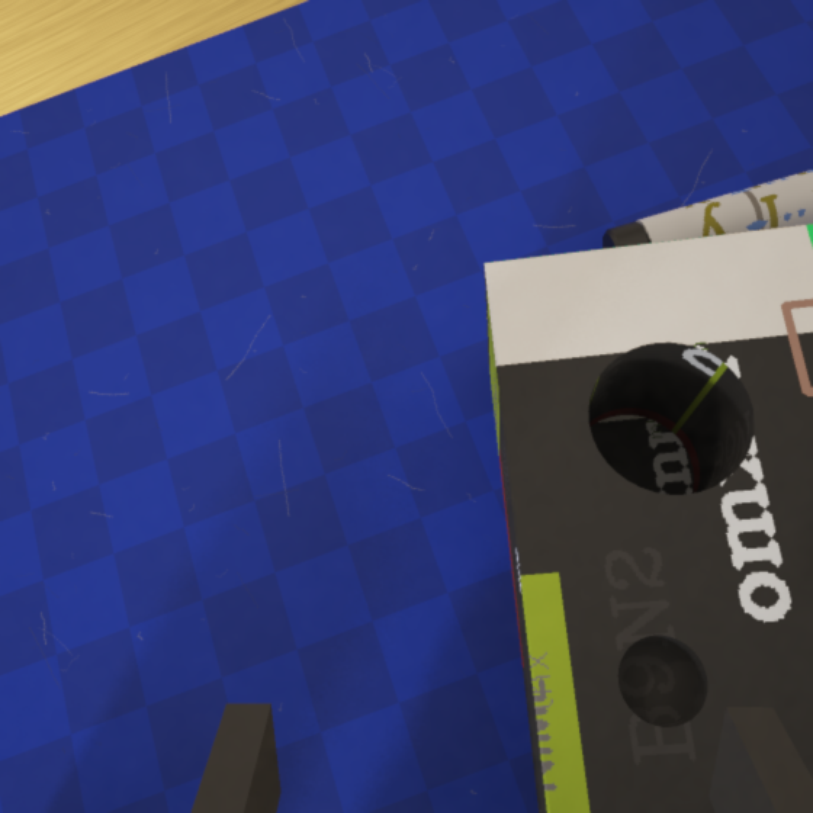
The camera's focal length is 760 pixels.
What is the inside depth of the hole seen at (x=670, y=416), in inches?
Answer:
2.0
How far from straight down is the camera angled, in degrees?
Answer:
20
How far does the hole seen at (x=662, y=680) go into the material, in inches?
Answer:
0.3
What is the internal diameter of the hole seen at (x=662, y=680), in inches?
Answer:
0.6
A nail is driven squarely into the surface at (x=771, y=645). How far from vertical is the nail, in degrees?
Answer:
0
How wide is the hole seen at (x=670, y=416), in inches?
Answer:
1.3
